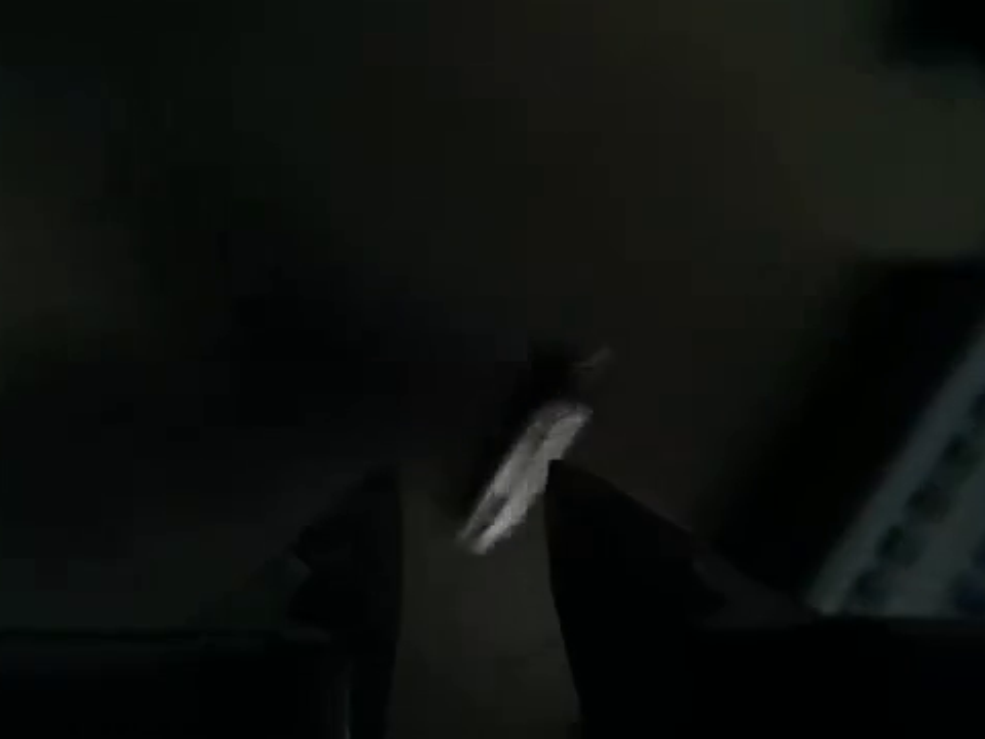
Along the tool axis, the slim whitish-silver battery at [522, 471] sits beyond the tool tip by three centimetres.
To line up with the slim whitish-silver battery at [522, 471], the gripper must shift right.
